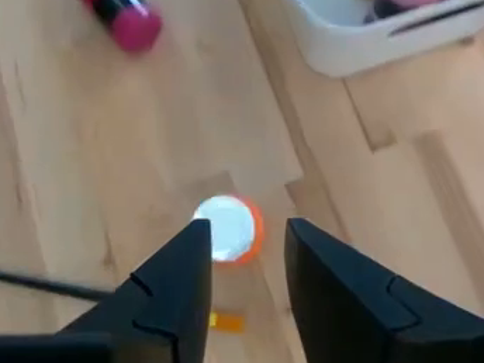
distance, fingertips to the upright orange bottle near (230, 227) - 79 millimetres
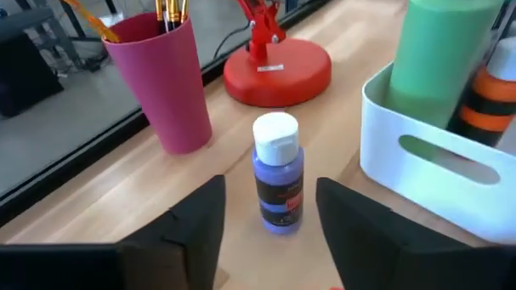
distance, fingertips to the pink brush cup near (163, 77) - 164 millimetres
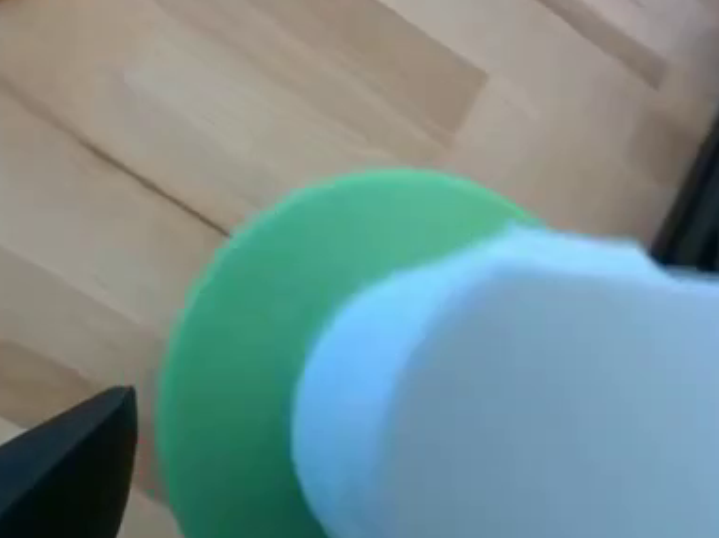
distance, fingertips to the green paint bottle near (258, 335) - 53 millimetres
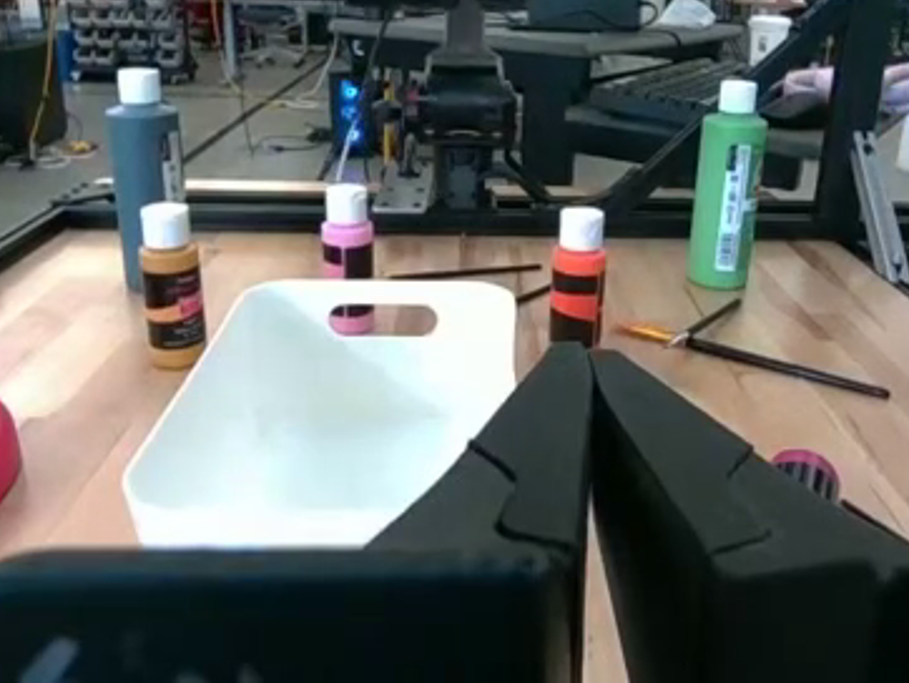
distance, fingertips to the white tray near (330, 405) - 333 millimetres
